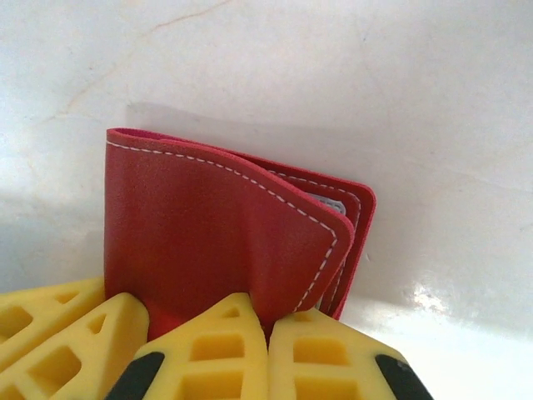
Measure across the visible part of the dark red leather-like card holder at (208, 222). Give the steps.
Real size ≈ 7.4 cm
Edge pixels: (105, 224), (350, 283)
Size in the image = √((350 − 105)² + (283 − 224)²) = 252 px
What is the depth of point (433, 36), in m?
0.079
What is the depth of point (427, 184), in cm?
8.8
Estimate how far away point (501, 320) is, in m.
0.093
